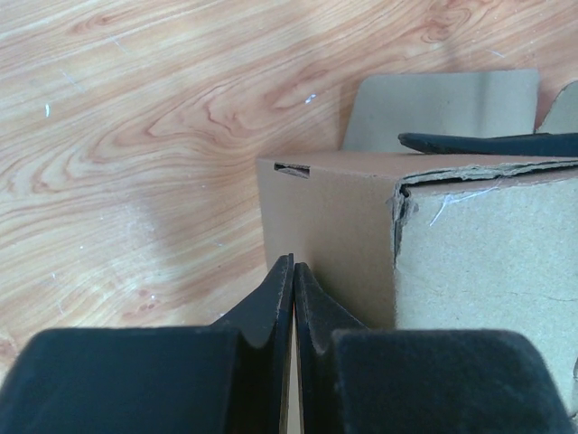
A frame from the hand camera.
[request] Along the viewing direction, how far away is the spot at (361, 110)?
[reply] about 260 mm
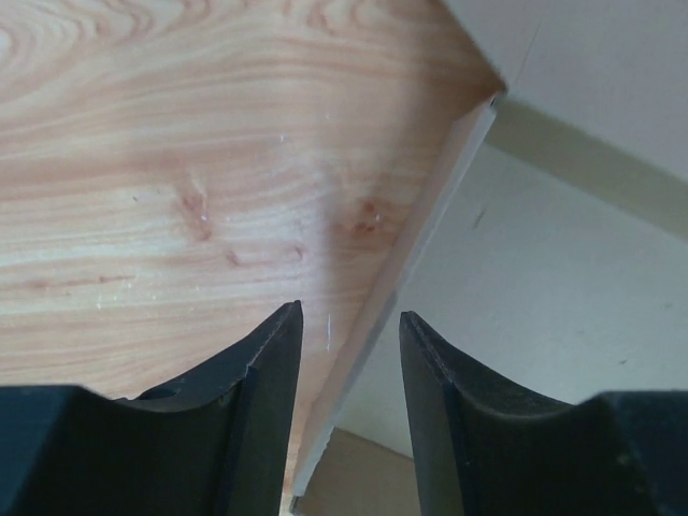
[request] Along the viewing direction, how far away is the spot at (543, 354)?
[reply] about 229 mm
